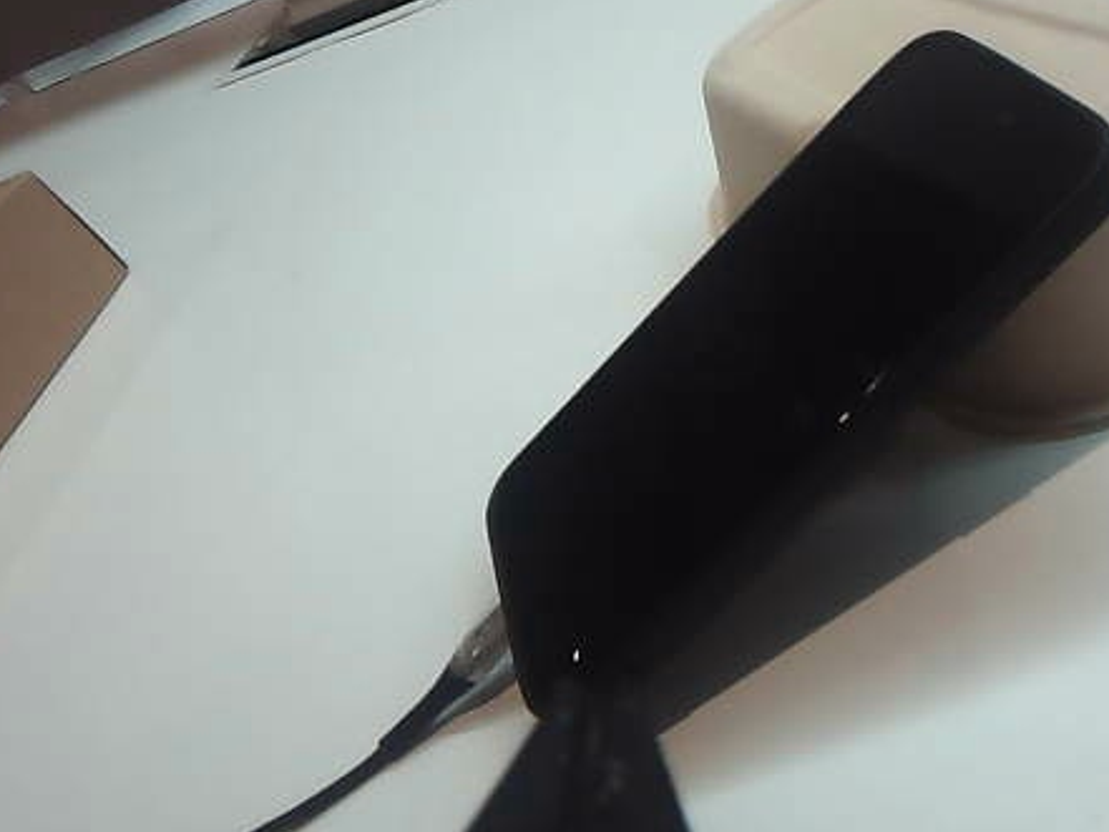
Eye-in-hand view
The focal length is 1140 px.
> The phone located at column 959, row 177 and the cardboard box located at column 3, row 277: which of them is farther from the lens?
cardboard box
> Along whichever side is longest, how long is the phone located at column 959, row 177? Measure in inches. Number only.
6.4
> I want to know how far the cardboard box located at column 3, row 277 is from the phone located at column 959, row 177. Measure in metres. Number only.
0.452
